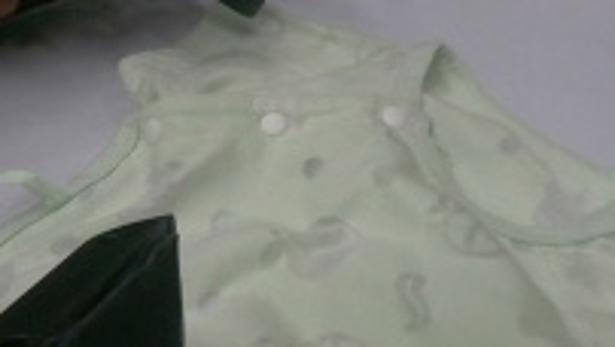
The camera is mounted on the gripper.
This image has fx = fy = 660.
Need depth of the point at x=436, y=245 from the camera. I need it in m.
Around 0.195 m.
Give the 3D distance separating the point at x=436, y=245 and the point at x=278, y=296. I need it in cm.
Around 5.1 cm.
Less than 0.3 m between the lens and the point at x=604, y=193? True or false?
True.
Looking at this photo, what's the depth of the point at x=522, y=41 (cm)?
Around 30.5 cm.
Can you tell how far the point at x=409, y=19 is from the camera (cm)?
Around 32.8 cm.
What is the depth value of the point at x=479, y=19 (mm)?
Around 322 mm.
